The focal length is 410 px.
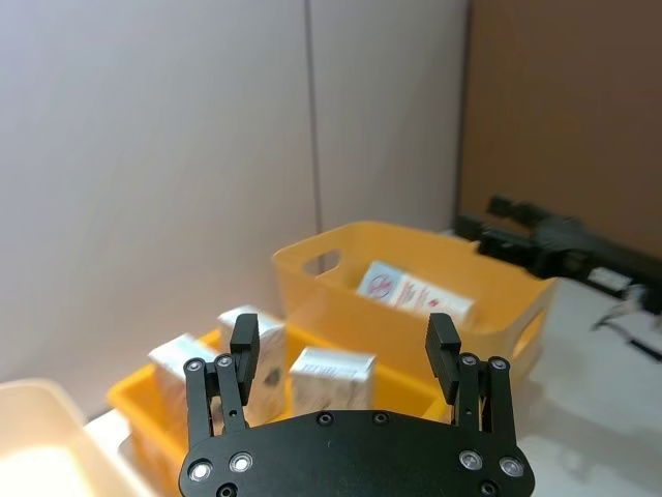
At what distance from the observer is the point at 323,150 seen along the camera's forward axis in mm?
594

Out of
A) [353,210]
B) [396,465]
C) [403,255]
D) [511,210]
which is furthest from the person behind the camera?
[353,210]

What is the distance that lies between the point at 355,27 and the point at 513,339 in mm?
478

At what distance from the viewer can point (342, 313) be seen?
434 mm

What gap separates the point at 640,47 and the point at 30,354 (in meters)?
0.923

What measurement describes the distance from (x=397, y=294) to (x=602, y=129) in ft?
1.607

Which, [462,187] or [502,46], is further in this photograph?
[462,187]

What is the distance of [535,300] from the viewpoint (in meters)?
0.379

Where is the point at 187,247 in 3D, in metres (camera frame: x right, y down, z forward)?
(-0.162, -0.003, 0.463)

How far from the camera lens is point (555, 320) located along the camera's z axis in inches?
22.85

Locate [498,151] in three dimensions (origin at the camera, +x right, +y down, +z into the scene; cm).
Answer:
(34.9, -20.5, 84.2)

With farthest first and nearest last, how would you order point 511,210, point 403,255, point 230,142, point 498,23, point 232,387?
point 498,23, point 403,255, point 230,142, point 511,210, point 232,387

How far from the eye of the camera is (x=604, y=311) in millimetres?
596

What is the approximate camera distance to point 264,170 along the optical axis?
522 millimetres

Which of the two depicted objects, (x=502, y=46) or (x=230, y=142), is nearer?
(x=230, y=142)

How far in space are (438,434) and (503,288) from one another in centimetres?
43.1

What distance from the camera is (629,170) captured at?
2.298ft

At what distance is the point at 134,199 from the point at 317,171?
0.869 feet

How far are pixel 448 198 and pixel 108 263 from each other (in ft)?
2.373

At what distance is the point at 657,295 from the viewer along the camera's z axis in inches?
10.75

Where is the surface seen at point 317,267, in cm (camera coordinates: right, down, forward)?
(-2.0, 2.7, 64.1)

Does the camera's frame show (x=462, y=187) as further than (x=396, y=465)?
Yes

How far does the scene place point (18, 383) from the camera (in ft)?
1.165
